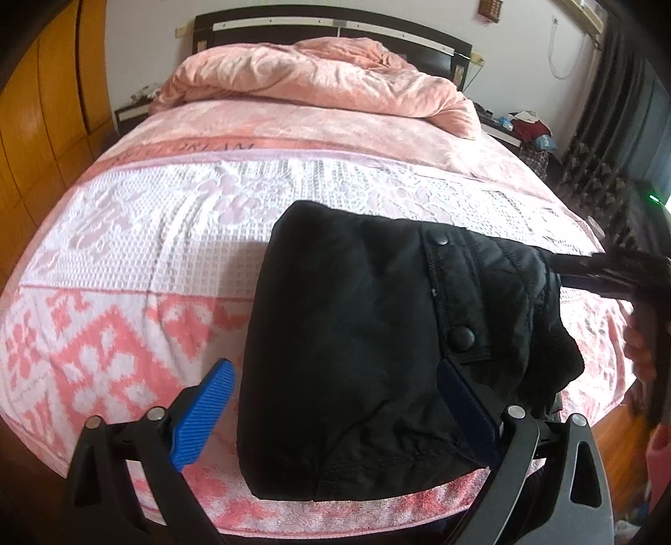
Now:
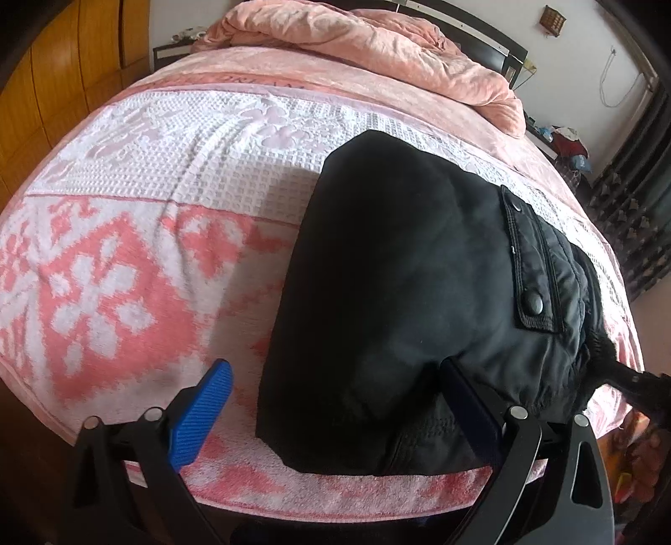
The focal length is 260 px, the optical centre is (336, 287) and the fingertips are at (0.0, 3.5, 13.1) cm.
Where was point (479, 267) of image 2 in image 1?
[392, 324]
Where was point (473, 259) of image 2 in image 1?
[384, 319]
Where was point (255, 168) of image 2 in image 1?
[215, 248]
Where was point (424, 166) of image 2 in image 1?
[338, 233]
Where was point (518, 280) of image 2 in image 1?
[443, 321]
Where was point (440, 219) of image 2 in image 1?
[350, 287]
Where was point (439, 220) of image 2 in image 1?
[349, 288]
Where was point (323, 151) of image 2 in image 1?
[273, 217]
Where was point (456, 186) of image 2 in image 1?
[369, 245]
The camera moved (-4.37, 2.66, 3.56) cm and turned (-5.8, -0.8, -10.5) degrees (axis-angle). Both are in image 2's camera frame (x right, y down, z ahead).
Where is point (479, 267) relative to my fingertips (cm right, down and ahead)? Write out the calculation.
Match in image 1: (392, 324)
Lens distortion: too large to triangulate
Depth by eye: about 13.7 cm
Right of the camera: about 8.5 cm
Down from the camera: about -1.2 cm
Offset = (right, down, depth) - fingertips = (8.5, -1.2, 13.7) - (0.0, 3.5, 13.1) = (8.5, -4.7, 0.6) cm
Would closing now pinch that exact spot? no
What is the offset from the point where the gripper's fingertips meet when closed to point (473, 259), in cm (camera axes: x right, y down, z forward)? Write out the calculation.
Match in image 1: (384, 319)
Lens distortion: too large to triangulate
Depth by eye: about 13.8 cm
Right of the camera: about 8.1 cm
Down from the camera: about -1.6 cm
Offset = (right, down, depth) - fingertips = (8.1, -1.6, 13.8) - (0.0, 3.5, 13.1) = (8.1, -5.1, 0.7) cm
Would closing now pinch that exact spot? no
